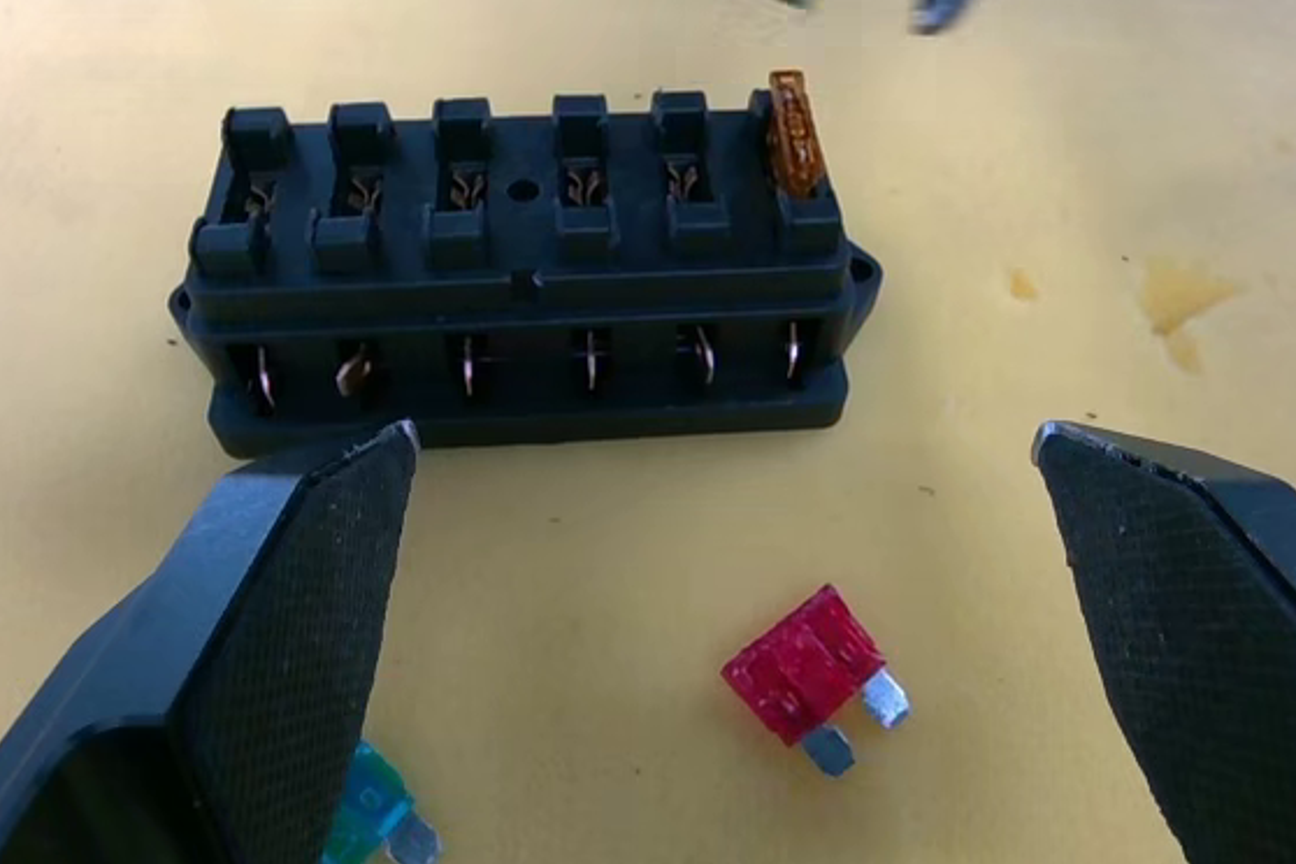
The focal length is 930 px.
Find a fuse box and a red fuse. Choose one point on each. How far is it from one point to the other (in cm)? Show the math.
Fuse box: at (526, 279), depth ≈ 13.2 cm
Red fuse: at (816, 665), depth ≈ 12.0 cm
Offset across the image ≈ 6.5 cm
Depth offset = 13.2 - 12.0 = 1.2 cm
Total distance = √(offset across the image² + depth offset²) = √(6.5² + 1.2²) = 6.6 cm
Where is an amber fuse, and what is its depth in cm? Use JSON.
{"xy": [797, 135], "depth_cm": 13.6}
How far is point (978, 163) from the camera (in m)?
0.181
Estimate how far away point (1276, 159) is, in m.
0.182
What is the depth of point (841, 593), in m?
0.129
